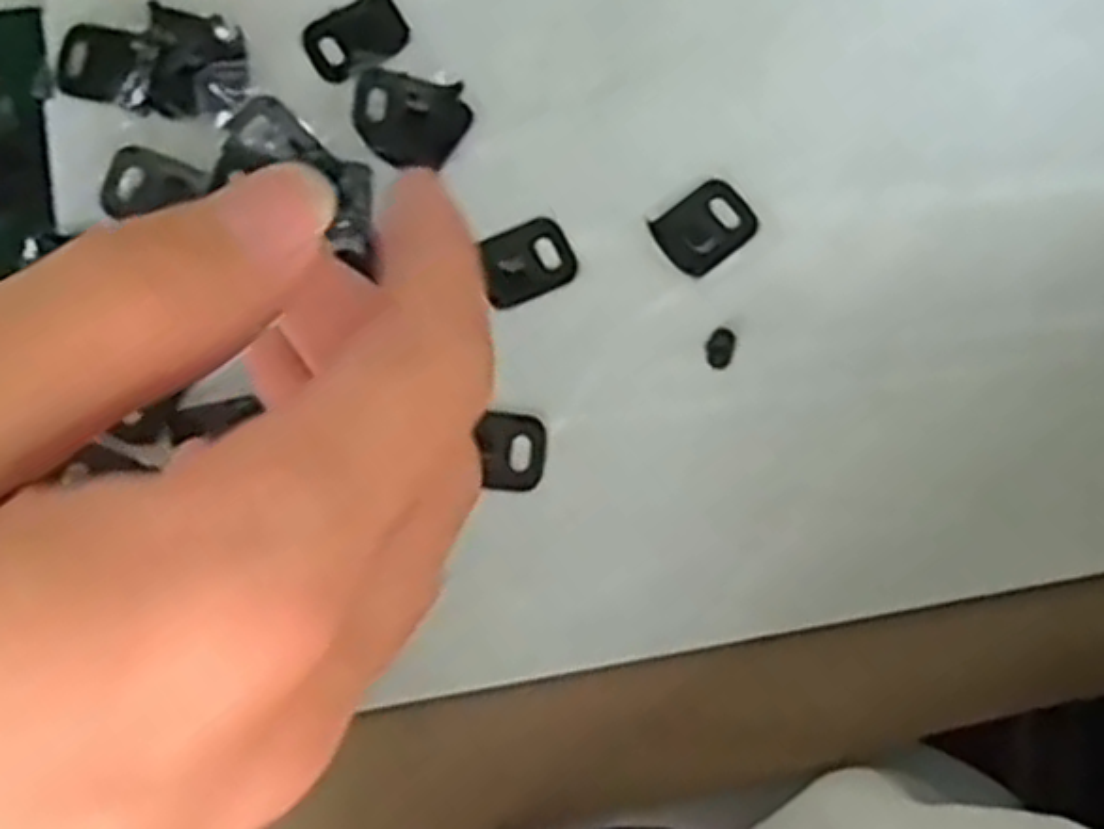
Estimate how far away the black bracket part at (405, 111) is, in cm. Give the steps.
Endpoints: (351, 116), (473, 116)
True size ≈ 4.8 cm
Size in the image = 473 - 351 = 122 px
Focal length ≈ 1170 px
Distance = focal length · true size / size in the image = 1170 · 4.8 / 122 = 46.0 cm
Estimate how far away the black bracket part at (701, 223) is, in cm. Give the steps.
Endpoints: (666, 256), (744, 199)
True size ≈ 3.8 cm
Size in the image = √((744 - 666)² + (256 - 199)²) = 97 px
Distance = focal length · true size / size in the image = 1170 · 3.8 / 97 = 45.8 cm
